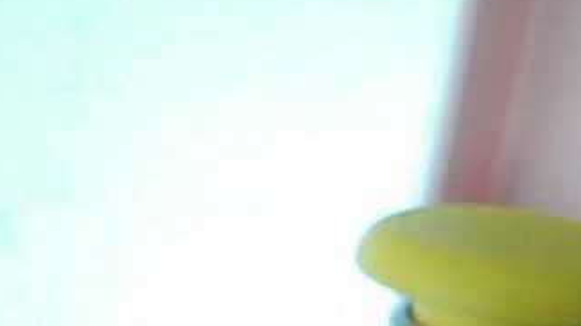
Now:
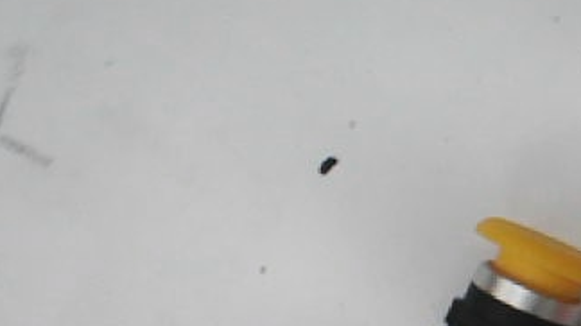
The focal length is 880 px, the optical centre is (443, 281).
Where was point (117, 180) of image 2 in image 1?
out of view
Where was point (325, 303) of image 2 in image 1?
out of view
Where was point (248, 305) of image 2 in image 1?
out of view
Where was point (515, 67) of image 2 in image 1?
out of view
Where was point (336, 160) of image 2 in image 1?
out of view
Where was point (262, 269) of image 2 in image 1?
out of view
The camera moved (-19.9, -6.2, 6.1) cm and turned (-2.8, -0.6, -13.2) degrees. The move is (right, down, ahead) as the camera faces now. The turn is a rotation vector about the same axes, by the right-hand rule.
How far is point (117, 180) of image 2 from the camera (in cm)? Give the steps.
Same point in image 1: out of view, so can't triangulate
Depth ≈ 25.4 cm
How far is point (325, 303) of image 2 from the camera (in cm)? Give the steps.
Same point in image 1: out of view, so can't triangulate
Depth ≈ 25.1 cm
